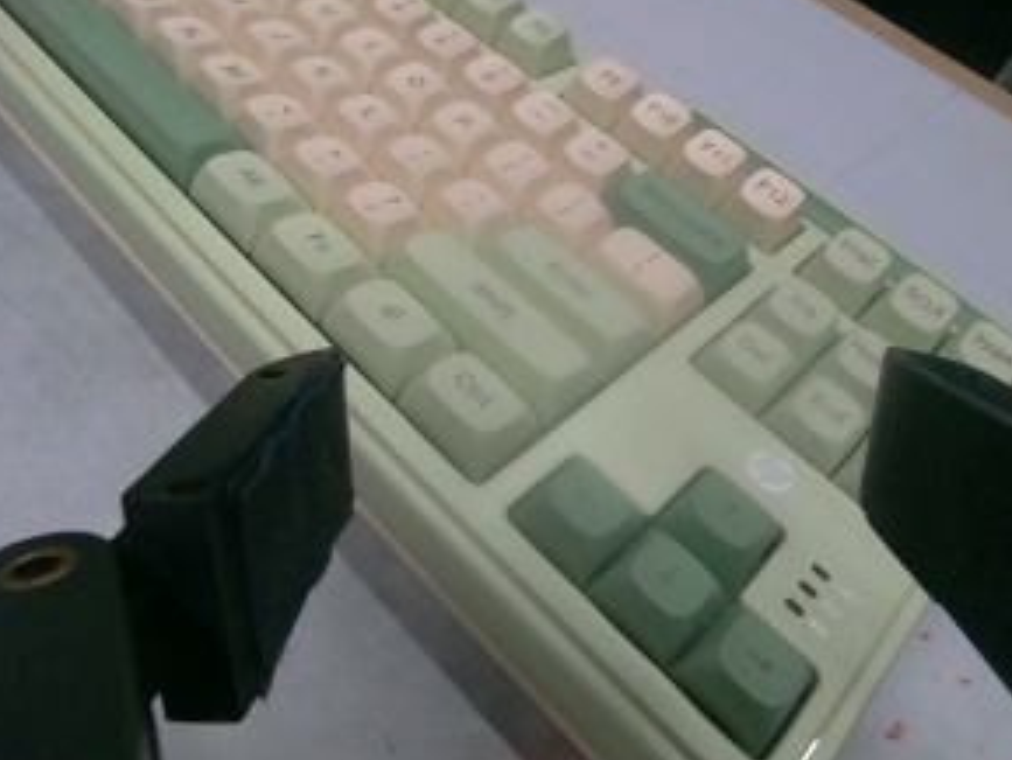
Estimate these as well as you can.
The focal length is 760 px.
(1) Ignore everything else; how wide is the Ctrl key @ (463, 408)?
Solution: 0.8 inches
(2) Which is further off, the keyboard or the Ctrl key @ (463, 408)?
Solution: The keyboard
(3) Looking at this photo, what's the depth of the green space bar?
Solution: 6.8 inches
